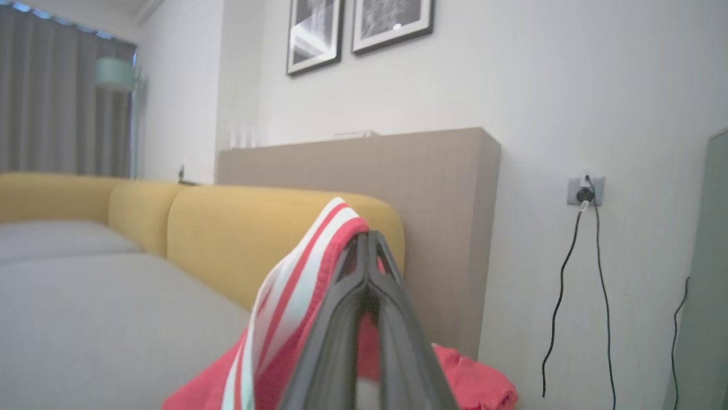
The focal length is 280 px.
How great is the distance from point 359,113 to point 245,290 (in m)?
0.92

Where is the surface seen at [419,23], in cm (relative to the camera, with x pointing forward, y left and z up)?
(109.7, -22.5, 77.7)

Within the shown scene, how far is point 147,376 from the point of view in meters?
0.43

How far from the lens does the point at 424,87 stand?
1.12 m

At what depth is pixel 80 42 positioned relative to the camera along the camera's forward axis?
7.643ft

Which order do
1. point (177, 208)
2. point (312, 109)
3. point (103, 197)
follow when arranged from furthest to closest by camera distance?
point (103, 197) > point (312, 109) > point (177, 208)

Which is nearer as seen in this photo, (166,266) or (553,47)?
(553,47)

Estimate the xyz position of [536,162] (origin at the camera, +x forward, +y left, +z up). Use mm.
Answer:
(896, -565, 181)

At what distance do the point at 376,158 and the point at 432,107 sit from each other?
1.218 ft

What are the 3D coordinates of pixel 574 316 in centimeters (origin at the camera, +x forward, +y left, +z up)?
(83.8, -65.4, -30.8)

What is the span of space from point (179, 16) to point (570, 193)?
8.761 ft

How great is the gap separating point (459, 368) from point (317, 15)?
5.466ft

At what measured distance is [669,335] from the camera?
0.70 m

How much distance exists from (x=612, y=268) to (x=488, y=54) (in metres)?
0.81

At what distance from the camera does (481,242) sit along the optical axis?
0.86 metres

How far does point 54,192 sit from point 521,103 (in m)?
2.73

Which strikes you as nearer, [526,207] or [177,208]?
[526,207]

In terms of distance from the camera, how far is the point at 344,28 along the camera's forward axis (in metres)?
1.36

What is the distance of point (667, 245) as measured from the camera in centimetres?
71.0

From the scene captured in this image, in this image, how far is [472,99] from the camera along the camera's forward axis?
1013 mm

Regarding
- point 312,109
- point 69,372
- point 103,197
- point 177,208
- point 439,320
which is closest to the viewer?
point 69,372

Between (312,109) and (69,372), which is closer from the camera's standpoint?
(69,372)

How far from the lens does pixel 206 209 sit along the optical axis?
1.05 metres
